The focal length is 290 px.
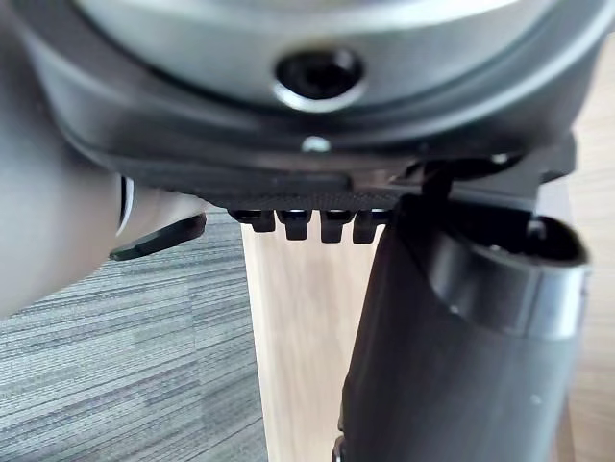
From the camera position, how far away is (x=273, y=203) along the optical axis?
92mm

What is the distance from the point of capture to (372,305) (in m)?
0.068

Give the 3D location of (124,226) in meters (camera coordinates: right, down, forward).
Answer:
(-0.079, -0.009, 0.116)

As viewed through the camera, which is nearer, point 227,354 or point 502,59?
point 502,59

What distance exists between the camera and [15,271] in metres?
0.074

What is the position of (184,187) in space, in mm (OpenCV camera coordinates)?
(-35, -16, 73)

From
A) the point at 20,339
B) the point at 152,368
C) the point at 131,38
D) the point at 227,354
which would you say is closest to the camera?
the point at 131,38

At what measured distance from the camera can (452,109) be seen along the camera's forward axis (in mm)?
50

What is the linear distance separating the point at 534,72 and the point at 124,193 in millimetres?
124

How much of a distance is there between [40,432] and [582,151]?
92.0 cm

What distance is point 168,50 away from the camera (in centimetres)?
4.8

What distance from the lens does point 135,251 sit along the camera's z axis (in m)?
0.210

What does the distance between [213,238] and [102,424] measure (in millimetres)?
342

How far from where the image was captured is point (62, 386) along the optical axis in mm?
410

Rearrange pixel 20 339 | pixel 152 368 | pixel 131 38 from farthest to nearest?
pixel 152 368 → pixel 20 339 → pixel 131 38

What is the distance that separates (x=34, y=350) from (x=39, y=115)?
502 mm

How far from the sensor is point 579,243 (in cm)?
6.2

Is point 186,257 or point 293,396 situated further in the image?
point 293,396

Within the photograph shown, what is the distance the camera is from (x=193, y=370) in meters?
0.530

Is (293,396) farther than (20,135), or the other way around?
(293,396)

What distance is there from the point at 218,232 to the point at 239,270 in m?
0.091

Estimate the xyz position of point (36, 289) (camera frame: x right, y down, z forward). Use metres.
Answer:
(-0.084, 0.012, 0.084)

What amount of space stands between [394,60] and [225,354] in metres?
0.611
